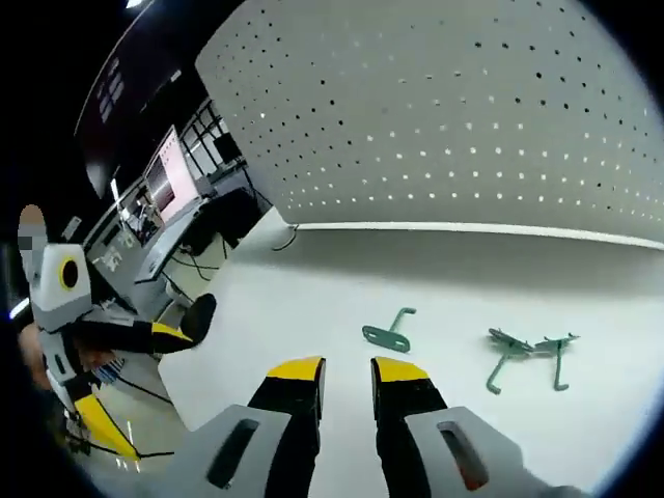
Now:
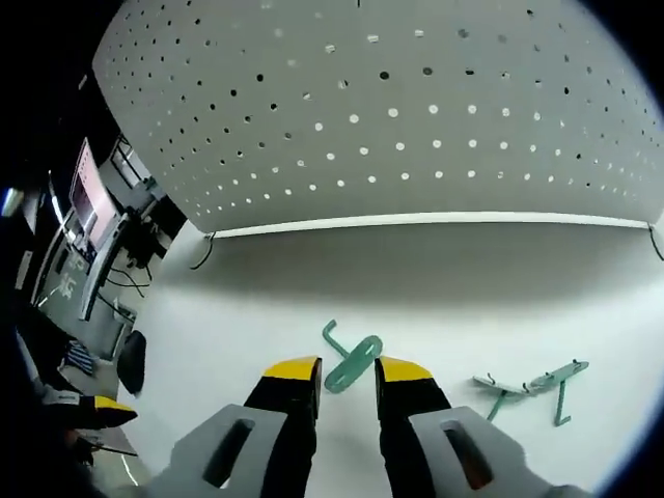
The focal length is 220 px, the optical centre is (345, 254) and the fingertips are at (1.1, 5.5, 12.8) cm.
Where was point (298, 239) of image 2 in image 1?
[369, 235]
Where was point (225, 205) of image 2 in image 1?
[316, 203]
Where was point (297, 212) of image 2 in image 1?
[372, 214]
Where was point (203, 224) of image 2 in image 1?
[290, 216]
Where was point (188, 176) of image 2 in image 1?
[288, 175]
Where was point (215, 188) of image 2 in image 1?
[311, 187]
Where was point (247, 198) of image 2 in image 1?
[337, 199]
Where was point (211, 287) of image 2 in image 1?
[286, 265]
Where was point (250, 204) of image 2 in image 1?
[337, 204]
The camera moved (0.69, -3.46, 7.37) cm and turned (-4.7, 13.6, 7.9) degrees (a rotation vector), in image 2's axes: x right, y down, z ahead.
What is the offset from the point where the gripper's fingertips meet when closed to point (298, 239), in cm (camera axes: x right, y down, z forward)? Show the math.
Match in image 1: (369, 235)
Lens distortion: small
Without the rotation = (369, 235) rotated by (4.7, -13.6, -7.9) degrees = (312, 217)
Parallax in y = 217 - 239 = -22 px
Pixels from centre = 217 - 254 = -37 px
Depth = (focal length * move down - pixels from centre * move ahead) / parallax = (220 * (-3.46) - (-37) * 7.37) / (-22) = (-761.2 - (-272.69)) / (-22) = -488.51 / (-22) = 22.2 cm
Right of the camera = (x - centre x) * depth / focal length = (298 - 345) * 22.2 / 220 = -4.7 cm
Down from the camera = (y - centre y) * depth / focal length = (239 - 254) * 22.2 / 220 = -1.5 cm
Offset = (right, down, depth) - fingertips = (-4.7, -1.5, 22.2) - (1.1, 5.5, 12.8) = (-5.8, -7.0, 9.4) cm
Would the fingertips close on that exact spot? no
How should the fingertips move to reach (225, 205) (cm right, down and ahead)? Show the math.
Match in image 1: (316, 203)
Lens distortion: too large to triangulate
Depth ~ 22.0 cm
Right of the camera ~ -13.7 cm
Down from the camera ~ -5.5 cm
Offset = (right, down, depth) - fingertips = (-13.7, -5.5, 22.0) - (1.1, 5.5, 12.8) = (-14.8, -11.0, 9.2) cm
Would the fingertips close on that exact spot? no
